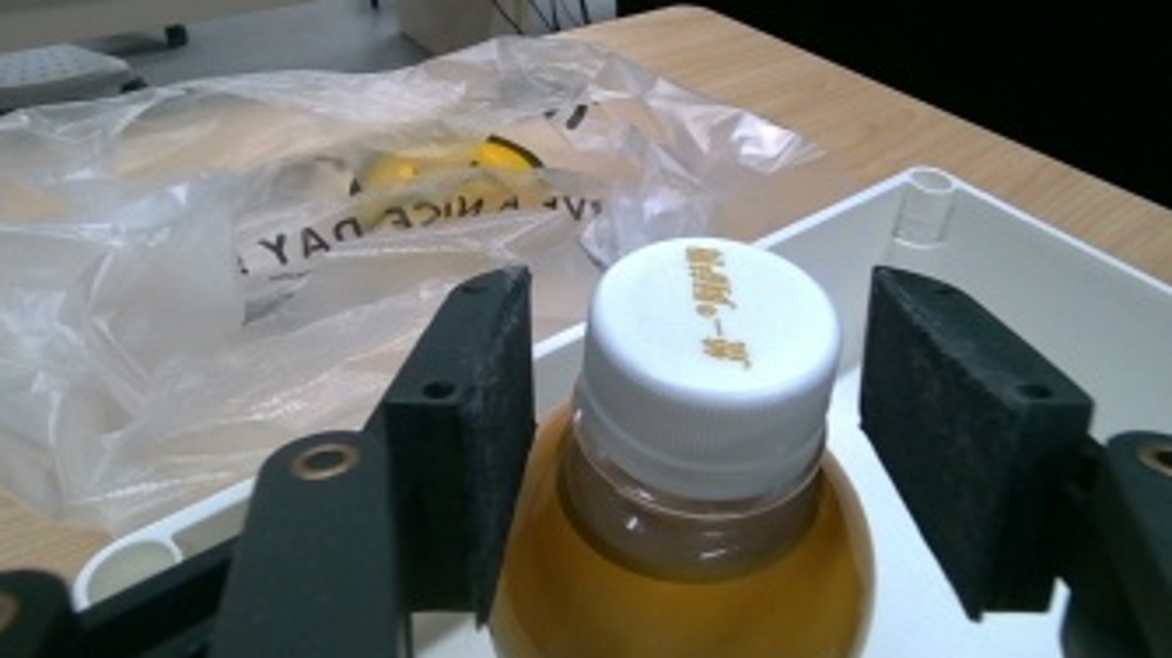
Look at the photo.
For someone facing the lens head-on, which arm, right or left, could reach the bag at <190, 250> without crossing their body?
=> Right
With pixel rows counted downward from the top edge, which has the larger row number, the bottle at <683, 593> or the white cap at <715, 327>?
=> The bottle
